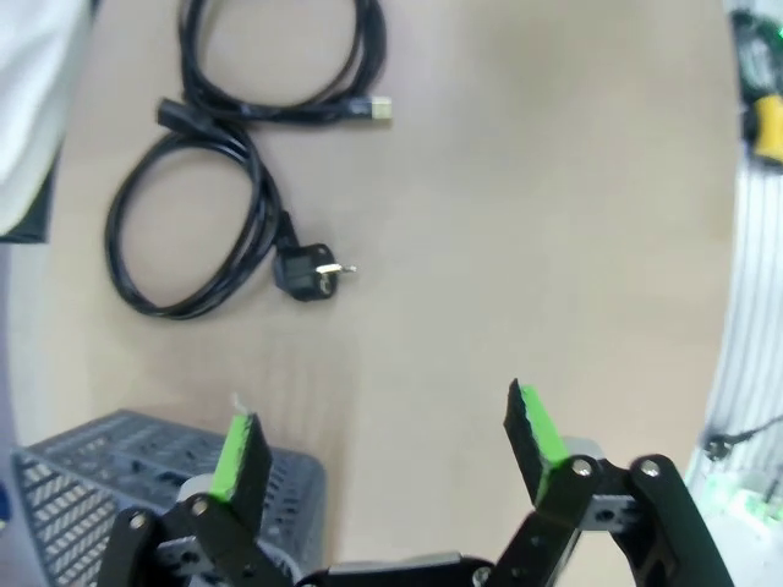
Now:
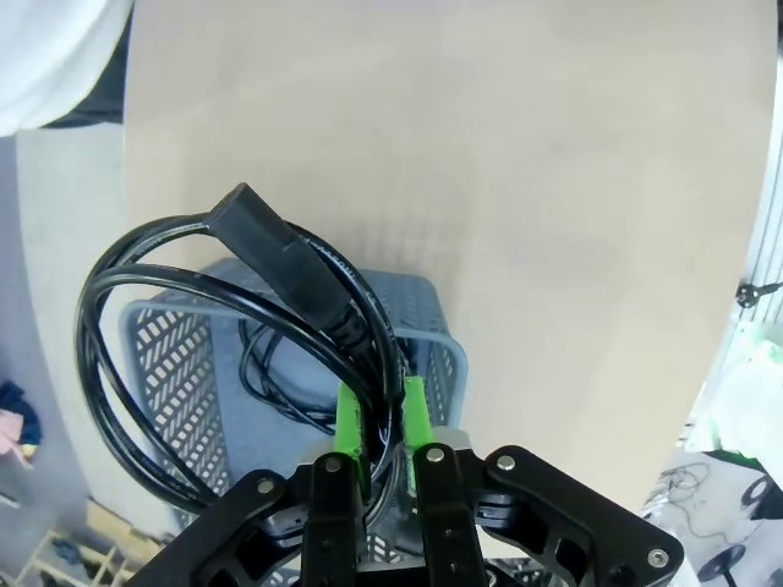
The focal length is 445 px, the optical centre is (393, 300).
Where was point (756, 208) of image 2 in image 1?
[716, 364]
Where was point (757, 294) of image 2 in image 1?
[729, 444]
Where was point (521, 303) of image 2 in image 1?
[420, 487]
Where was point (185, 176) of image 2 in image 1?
[93, 322]
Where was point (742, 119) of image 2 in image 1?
[697, 261]
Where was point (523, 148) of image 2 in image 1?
[418, 321]
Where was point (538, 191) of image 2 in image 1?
[436, 368]
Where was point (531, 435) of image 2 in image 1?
out of view
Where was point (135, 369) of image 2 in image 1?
[22, 501]
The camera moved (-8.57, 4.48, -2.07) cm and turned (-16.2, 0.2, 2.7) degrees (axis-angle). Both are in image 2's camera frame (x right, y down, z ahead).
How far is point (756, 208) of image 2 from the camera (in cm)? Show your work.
Same point in image 1: (716, 364)
Lens distortion: too large to triangulate
Depth ≈ 32.2 cm
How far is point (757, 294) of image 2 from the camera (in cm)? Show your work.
Same point in image 1: (729, 444)
Lens distortion: too large to triangulate
Depth ≈ 46.6 cm
